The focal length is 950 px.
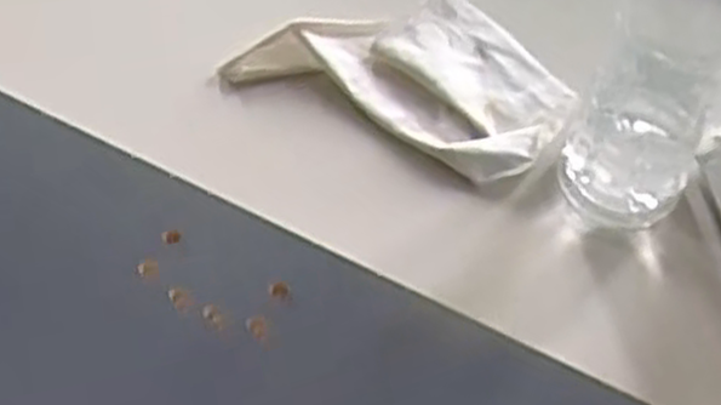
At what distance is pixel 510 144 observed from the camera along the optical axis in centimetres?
55.6

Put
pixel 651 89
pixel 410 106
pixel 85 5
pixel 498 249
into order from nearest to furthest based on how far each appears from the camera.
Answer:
pixel 651 89 < pixel 498 249 < pixel 410 106 < pixel 85 5

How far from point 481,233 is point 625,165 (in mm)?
88

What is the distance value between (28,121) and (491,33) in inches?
11.65

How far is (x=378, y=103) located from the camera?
58.2 cm

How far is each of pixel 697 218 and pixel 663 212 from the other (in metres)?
0.020

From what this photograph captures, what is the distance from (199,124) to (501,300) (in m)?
0.217

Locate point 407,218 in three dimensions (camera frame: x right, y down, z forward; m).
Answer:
(0.027, 0.009, 0.537)

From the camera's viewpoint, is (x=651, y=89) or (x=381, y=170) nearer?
(x=651, y=89)

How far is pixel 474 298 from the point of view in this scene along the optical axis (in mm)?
501

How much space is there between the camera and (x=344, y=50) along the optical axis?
0.602 m

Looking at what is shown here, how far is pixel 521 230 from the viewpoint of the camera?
541 millimetres

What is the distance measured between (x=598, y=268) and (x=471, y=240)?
0.233 ft

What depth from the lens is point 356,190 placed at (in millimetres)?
546

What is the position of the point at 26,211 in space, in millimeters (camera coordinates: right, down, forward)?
(-190, 5, 544)

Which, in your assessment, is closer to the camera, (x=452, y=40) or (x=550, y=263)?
(x=550, y=263)

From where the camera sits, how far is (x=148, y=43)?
0.832 meters

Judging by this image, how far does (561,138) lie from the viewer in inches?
22.15

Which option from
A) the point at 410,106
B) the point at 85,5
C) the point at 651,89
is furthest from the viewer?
the point at 85,5

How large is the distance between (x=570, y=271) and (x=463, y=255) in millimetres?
59

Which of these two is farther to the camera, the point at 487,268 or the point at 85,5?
the point at 85,5

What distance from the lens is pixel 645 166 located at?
1.649ft

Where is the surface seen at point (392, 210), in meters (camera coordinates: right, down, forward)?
(0.018, 0.004, 0.538)
